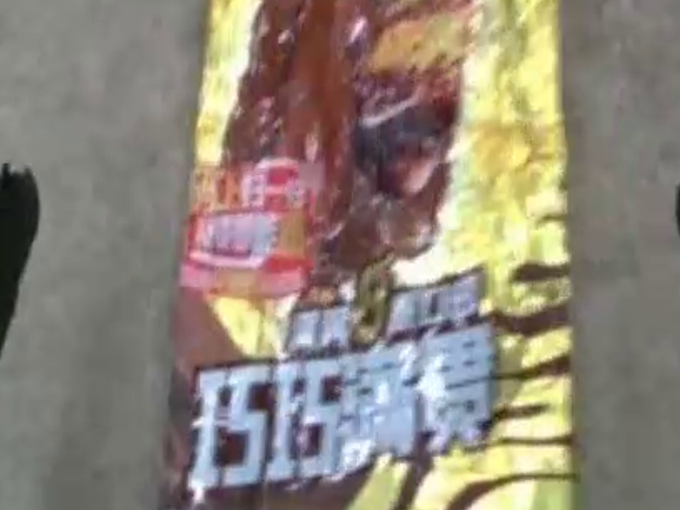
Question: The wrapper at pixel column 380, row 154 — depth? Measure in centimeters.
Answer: ~16.1 centimeters

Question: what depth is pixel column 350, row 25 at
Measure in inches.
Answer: ~6.5 inches

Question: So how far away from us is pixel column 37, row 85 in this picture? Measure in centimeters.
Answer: ~16.9 centimeters

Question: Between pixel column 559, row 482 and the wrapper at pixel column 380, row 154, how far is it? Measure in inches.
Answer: ~2.2 inches

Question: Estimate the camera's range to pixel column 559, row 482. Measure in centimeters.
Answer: ~15.0 centimeters

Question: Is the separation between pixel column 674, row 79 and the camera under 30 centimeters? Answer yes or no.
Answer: yes

